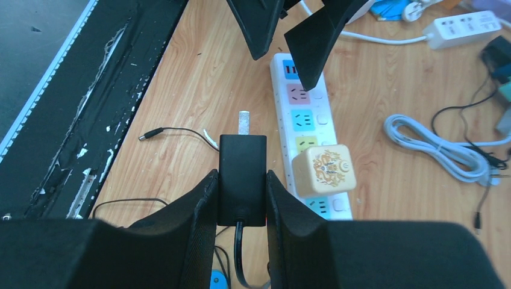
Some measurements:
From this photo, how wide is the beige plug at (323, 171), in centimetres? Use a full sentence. The width of the beige plug at (323, 171) is 7.2 centimetres.
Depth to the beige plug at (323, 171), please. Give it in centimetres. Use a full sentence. The beige plug at (323, 171) appears at a camera distance of 29.9 centimetres.
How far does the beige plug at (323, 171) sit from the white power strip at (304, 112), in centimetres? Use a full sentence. The white power strip at (304, 112) and the beige plug at (323, 171) are 11.5 centimetres apart.
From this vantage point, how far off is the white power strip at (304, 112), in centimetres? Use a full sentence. In this image, the depth of the white power strip at (304, 112) is roughly 38.3 centimetres.
